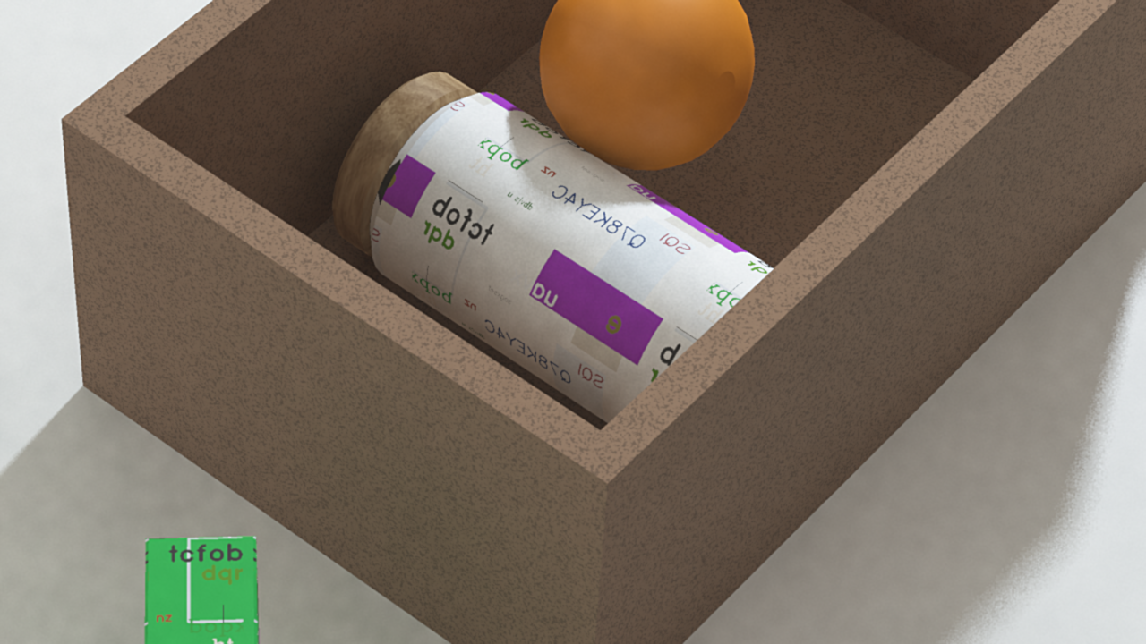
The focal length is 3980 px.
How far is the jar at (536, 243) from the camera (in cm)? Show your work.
Physical size: about 6.5 cm
Edge pixels: (476, 335), (594, 156)
Apparent size = sqrt((594 - 476)^2 + (335 - 156)^2) = 214 px
Depth = focal length * physical size / apparent size = 3980 * 6.5 / 214 = 120.9 cm
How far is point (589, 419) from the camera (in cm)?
122.0
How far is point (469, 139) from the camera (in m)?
1.20
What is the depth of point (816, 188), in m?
1.29
